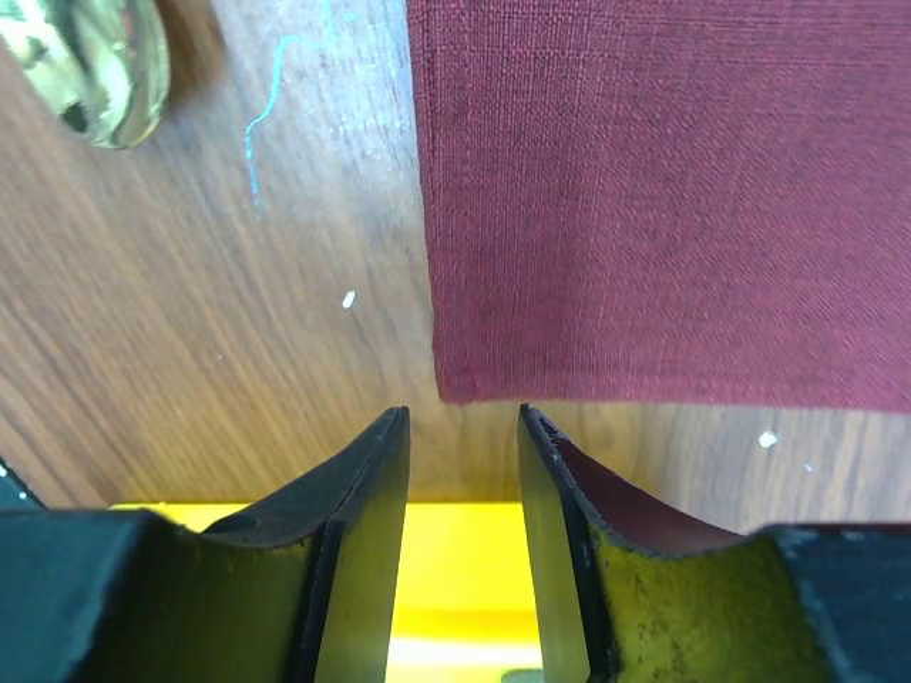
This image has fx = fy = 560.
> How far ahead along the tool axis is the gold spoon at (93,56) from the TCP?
0.036 metres.
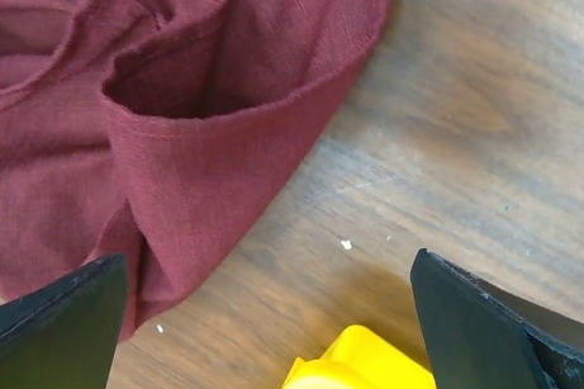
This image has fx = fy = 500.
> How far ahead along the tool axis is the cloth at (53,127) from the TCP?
0.120 metres.
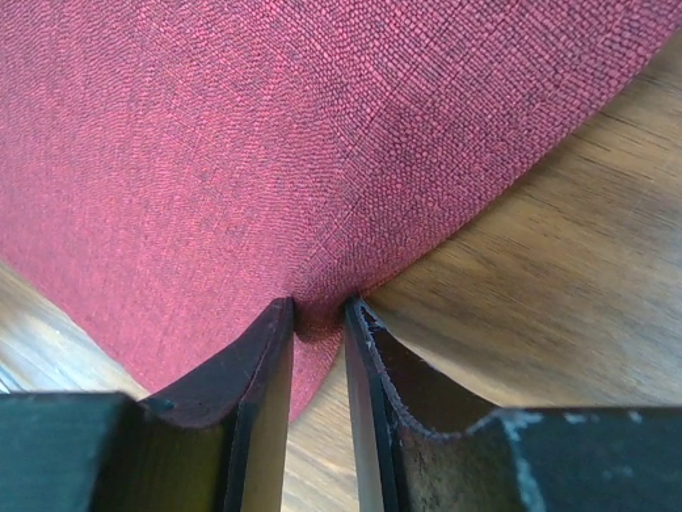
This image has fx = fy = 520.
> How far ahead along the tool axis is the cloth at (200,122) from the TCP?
0.036 metres.
